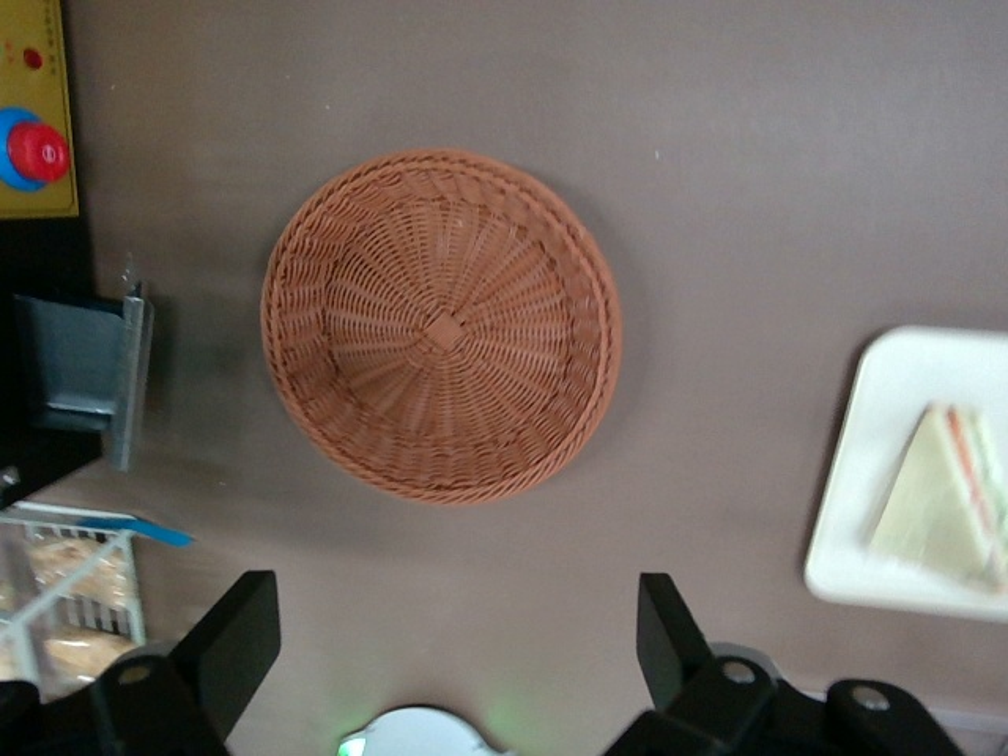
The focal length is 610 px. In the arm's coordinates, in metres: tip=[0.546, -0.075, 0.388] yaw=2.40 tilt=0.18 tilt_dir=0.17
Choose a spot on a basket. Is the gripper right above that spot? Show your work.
Basket: at (441, 325)
Going straight down, the gripper lands at: (539, 315)
Offset right in the image ~ -0.085 m
Offset up in the image ~ -0.010 m
Image right, in the arm's axes = (cos(yaw), sin(yaw)) = (cos(2.40), sin(2.40)) = (-0.737, 0.675)
Image up, in the arm's axes = (-sin(yaw), cos(yaw)) = (-0.675, -0.737)
Move = offset right * image right + offset up * image up = -0.085 * (-0.737, 0.675) + (-0.010) * (-0.675, -0.737) = (0.069, -0.050) m
Target = tip + move = (0.546, -0.075) + (0.069, -0.050) = (0.615, -0.125) m
Distance to move = sqrt(0.069**2 + (-0.050)**2) = 0.085 m
Lined up (within 0.02 m)? 0.085 >= 0.02, so no
